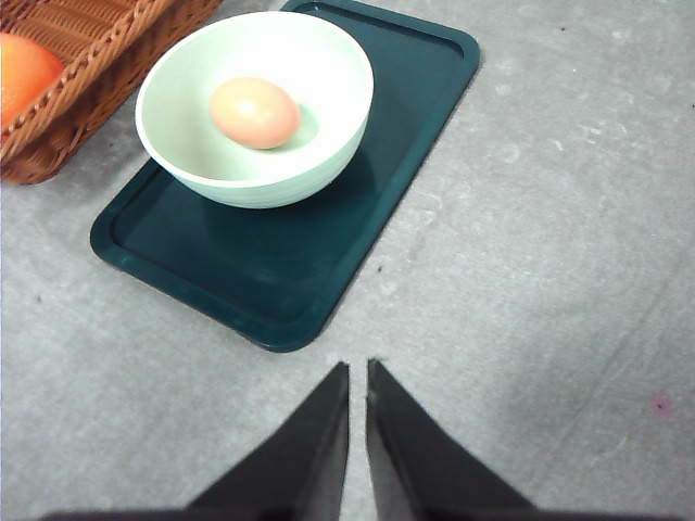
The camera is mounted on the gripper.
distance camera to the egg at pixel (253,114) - 28.9 cm
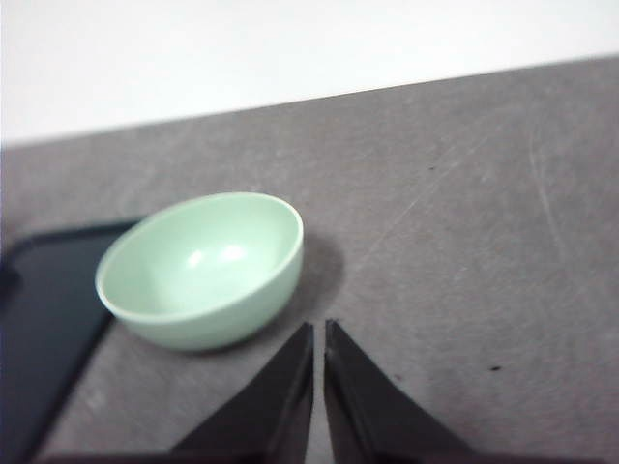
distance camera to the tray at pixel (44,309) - 35.3 cm
